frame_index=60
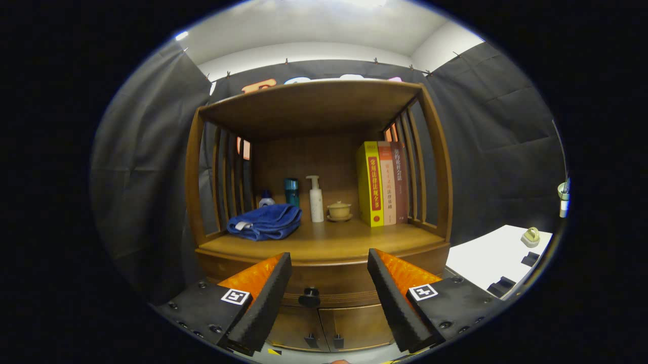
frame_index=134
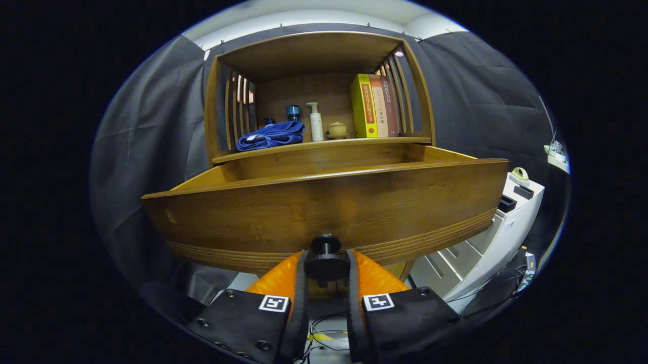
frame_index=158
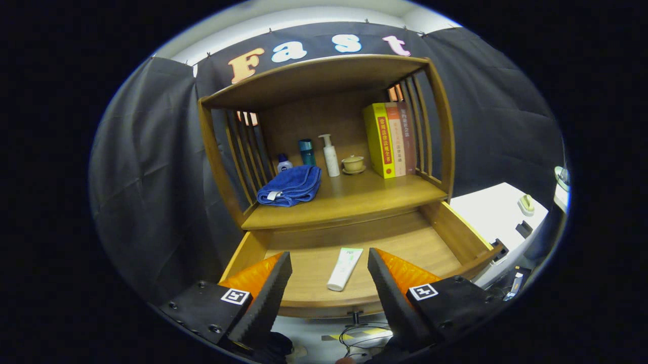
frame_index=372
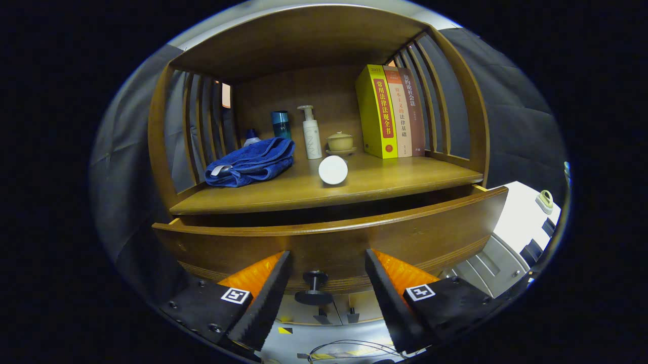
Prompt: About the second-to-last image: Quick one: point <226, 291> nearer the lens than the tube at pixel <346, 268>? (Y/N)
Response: Y.

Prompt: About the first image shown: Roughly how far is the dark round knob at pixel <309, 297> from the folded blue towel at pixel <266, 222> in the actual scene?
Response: 24.1cm.

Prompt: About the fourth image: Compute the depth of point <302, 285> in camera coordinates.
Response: 14.5cm.

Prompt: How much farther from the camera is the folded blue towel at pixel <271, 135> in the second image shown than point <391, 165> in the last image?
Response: 14.3cm.

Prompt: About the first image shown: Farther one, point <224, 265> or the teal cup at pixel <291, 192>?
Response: The teal cup at pixel <291, 192>.

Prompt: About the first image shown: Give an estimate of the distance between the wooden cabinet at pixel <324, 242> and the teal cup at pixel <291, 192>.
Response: 29.4cm.

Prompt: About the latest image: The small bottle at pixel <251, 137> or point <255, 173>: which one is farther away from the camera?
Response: The small bottle at pixel <251, 137>.

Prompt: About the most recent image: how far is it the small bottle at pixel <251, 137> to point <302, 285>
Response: 45.8cm.

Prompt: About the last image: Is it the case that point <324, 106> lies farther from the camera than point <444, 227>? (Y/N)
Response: Y.

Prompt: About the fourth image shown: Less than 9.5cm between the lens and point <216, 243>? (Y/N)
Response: N.

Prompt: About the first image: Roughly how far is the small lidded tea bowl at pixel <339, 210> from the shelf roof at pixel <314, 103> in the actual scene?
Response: 39.9cm.

